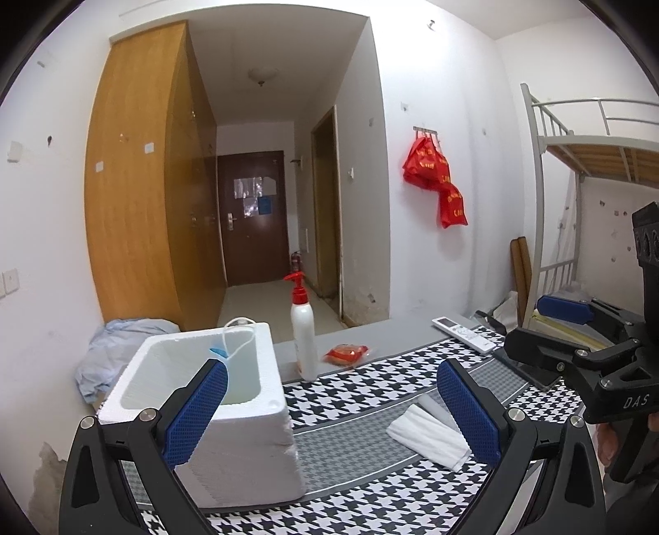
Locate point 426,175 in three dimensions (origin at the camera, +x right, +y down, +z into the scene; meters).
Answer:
(0.553, -0.650, 1.310)

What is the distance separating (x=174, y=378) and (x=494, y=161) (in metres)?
2.344

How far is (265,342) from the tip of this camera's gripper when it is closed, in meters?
0.168

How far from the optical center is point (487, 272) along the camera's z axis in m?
1.834

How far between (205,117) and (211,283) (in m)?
1.892

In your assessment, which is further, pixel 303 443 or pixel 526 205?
pixel 526 205

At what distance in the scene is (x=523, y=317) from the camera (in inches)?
74.14

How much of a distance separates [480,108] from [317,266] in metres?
2.472

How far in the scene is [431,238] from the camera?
1558mm

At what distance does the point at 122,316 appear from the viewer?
1.158 metres

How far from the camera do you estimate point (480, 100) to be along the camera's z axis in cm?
140.5

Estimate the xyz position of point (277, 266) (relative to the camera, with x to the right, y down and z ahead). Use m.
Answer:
(-0.848, -0.320, 3.951)

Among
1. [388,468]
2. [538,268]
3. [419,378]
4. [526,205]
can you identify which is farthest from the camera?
[526,205]

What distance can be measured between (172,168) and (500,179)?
2443 millimetres

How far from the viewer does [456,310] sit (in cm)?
180.9

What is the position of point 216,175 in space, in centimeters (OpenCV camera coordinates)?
(-172.0, -165.3, 324.7)

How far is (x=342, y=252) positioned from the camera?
7.394 ft

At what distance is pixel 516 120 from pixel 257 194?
3.548m

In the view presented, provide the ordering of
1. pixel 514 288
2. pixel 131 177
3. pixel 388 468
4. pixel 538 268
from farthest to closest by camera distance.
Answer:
1. pixel 514 288
2. pixel 538 268
3. pixel 131 177
4. pixel 388 468

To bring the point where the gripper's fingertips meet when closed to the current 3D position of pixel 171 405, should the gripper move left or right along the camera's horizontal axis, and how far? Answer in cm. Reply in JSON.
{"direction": "left", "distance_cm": 5.7}

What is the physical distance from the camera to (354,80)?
4.781 feet

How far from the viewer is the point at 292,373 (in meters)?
0.477

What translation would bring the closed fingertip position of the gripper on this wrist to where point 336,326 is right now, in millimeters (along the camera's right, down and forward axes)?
(46, 339, 2228)

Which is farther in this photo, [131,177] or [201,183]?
[201,183]

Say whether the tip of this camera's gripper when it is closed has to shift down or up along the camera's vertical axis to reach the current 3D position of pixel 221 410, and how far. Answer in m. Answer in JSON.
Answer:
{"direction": "down", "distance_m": 0.062}

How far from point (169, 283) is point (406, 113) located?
1.756 metres
